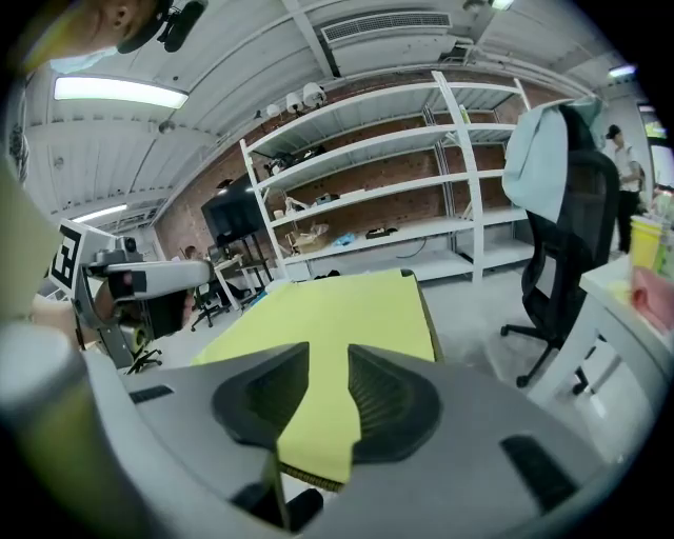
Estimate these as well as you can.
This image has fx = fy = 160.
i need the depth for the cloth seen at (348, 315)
0.44 meters.
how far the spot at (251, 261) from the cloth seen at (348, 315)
2.17 meters.
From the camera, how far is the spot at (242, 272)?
2.63 meters.
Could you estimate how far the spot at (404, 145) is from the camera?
1.24 meters.
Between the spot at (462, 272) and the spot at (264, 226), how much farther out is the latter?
0.58 meters.
